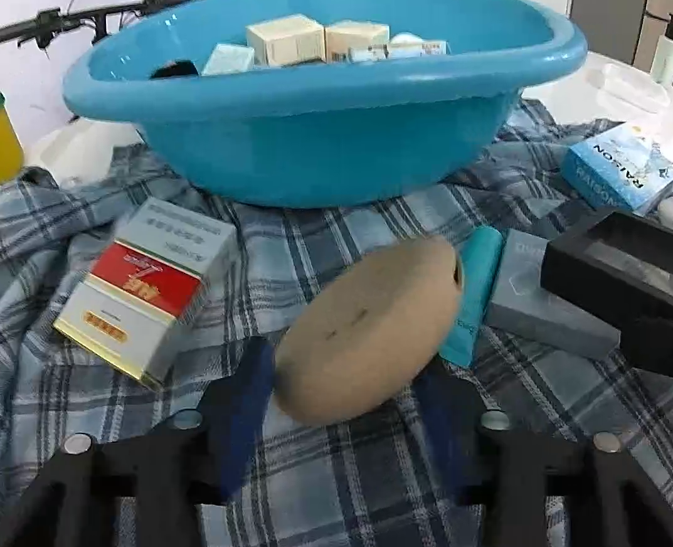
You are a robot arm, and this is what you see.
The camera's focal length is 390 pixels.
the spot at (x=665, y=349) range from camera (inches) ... 3.6
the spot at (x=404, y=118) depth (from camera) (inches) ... 5.5
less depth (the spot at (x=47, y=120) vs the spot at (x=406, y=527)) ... spot at (x=406, y=527)
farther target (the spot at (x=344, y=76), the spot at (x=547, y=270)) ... spot at (x=547, y=270)
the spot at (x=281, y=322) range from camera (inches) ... 6.8
